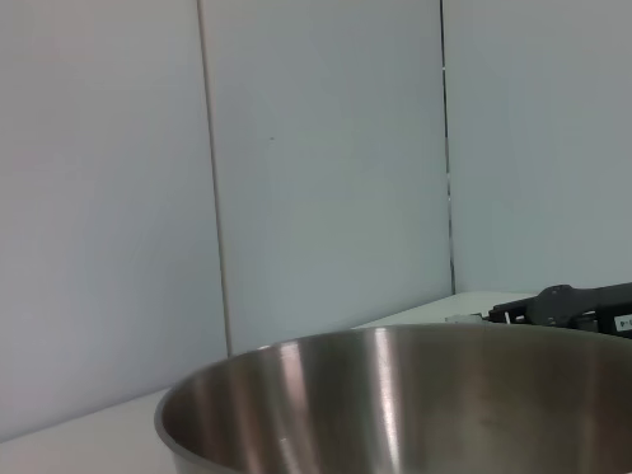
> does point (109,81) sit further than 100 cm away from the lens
no
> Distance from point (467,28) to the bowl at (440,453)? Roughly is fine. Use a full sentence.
In the real scene, the bowl at (440,453) and point (467,28) are separated by 64 cm, point to point.
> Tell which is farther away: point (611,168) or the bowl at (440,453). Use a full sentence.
Of point (611,168) and the bowl at (440,453), the more distant from the viewpoint is point (611,168).
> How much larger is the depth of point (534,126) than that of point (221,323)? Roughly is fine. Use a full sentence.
From the camera, point (534,126) is more distant than point (221,323) by 19 cm.
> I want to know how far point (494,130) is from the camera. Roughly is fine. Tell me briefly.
Point (494,130) is at a depth of 92 cm.
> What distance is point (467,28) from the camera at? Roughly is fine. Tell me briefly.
The z-distance from the camera to point (467,28) is 92 cm.
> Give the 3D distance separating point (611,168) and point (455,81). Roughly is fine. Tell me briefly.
The distance separating point (611,168) and point (455,81) is roughly 21 cm.
